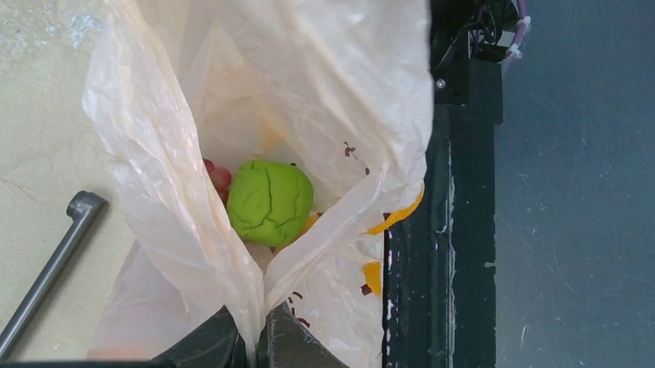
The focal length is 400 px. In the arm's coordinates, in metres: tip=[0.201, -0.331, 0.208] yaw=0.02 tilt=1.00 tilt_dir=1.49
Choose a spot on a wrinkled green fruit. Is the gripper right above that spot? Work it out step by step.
Wrinkled green fruit: pixel (272, 190)
Where the gripper would land: (234, 285)
Error right in the picture ≈ 0.021 m
Error up in the picture ≈ 0.067 m
Picture right, in the arm's axes = (cos(yaw), sin(yaw)) = (cos(0.02), sin(0.02)) = (1.000, 0.020)
Picture up, in the arm's axes = (-sin(yaw), cos(yaw)) = (-0.020, 1.000)
Move = error right × picture right + error up × picture up = 0.021 × (1.000, 0.020) + 0.067 × (-0.020, 1.000) = (0.020, 0.067) m
New position = tip + move = (0.201, -0.331) + (0.020, 0.067) = (0.221, -0.264) m
Length of the move = √(0.020² + 0.067²) = 0.070 m
Lined up (within 0.02 m)? 0.070 ≥ 0.02, so no
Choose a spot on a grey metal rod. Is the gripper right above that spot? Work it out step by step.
Grey metal rod: pixel (87, 204)
Where the gripper would land: (234, 285)
Error right in the picture ≈ -0.114 m
Error up in the picture ≈ 0.060 m
Picture right, in the arm's axes = (cos(yaw), sin(yaw)) = (cos(0.02), sin(0.02)) = (1.000, 0.020)
Picture up, in the arm's axes = (-sin(yaw), cos(yaw)) = (-0.020, 1.000)
Move = error right × picture right + error up × picture up = -0.114 × (1.000, 0.020) + 0.060 × (-0.020, 1.000) = (-0.115, 0.058) m
New position = tip + move = (0.201, -0.331) + (-0.115, 0.058) = (0.086, -0.273) m
Length of the move = √((-0.115)² + 0.058²) = 0.129 m
Lined up (within 0.02 m)? 0.129 ≥ 0.02, so no
